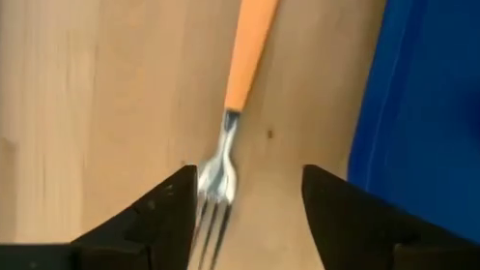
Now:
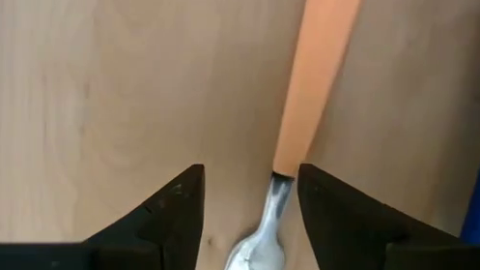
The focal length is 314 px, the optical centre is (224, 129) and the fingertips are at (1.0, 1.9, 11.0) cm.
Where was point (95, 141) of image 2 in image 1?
[102, 89]
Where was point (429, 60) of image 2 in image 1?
[335, 31]
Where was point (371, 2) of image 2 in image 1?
out of view
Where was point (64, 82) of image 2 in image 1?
[81, 47]
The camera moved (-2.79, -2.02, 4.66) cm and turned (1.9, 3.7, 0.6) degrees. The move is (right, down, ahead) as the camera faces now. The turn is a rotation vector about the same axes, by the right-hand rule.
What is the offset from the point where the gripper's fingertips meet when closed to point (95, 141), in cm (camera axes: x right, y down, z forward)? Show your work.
Same point in image 1: (102, 89)
Lens distortion: small
Corrected for the turn = (102, 89) rotated by (-1.9, -3.7, -0.6) degrees = (78, 100)
Shift in y = 100 - 141 = -41 px
Pixels from centre = 100 - 129 = -29 px
Depth = (focal length * move down - pixels from centre * move ahead) / shift = (314 * (-2.02) - (-29) * 4.66) / (-41) = (-634.28 - (-135.14)) / (-41) = -499.14 / (-41) = 12.2 cm
Right of the camera = (x - centre x) * depth / focal length = (95 - 224) * 12.2 / 314 = -5.0 cm
Down from the camera = (y - centre y) * depth / focal length = (141 - 129) * 12.2 / 314 = 0.5 cm
From the fingertips = (right, down, depth) - fingertips = (-5.0, 0.5, 12.2) - (1.0, 1.9, 11.0) = (-6.0, -1.4, 1.2) cm
Between the fingers? no
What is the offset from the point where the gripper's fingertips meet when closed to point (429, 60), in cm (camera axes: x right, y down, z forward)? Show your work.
Same point in image 1: (335, 31)
Lens distortion: small
Corrected for the turn = (335, 31) rotated by (-1.9, -3.7, -0.6) degrees = (311, 43)
Shift in x = 311 - 429 = -118 px
Pixels from centre = 311 - 224 = 87 px
Depth = (focal length * move right - pixels from centre * move ahead) / shift = (314 * (-2.79) - 87 * 4.66) / (-118) = (-876.06 - 405.42) / (-118) = -1281.48 / (-118) = 10.9 cm
Right of the camera = (x - centre x) * depth / focal length = (429 - 224) * 10.9 / 314 = 7.1 cm
Down from the camera = (y - centre y) * depth / focal length = (60 - 129) * 10.9 / 314 = -2.4 cm
From the fingertips = (right, down, depth) - fingertips = (7.1, -2.4, 10.9) - (1.0, 1.9, 11.0) = (6.1, -4.3, -0.1) cm
Between the fingers? no
